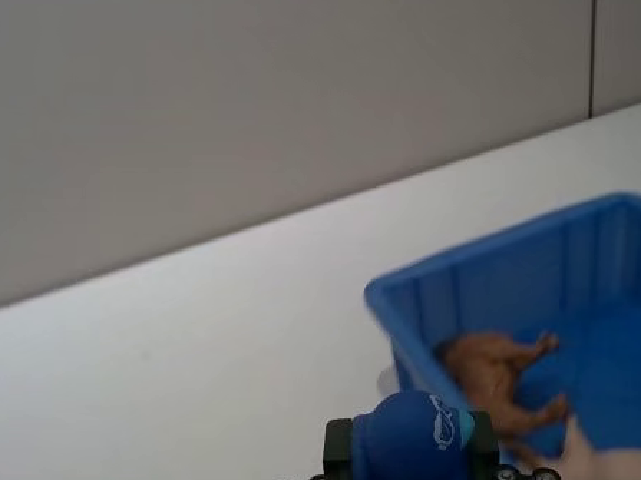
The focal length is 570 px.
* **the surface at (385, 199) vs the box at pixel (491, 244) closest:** the box at pixel (491, 244)
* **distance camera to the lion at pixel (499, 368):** 27 cm
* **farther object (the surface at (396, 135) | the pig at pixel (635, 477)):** the surface at (396, 135)
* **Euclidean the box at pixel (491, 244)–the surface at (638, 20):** 45 cm
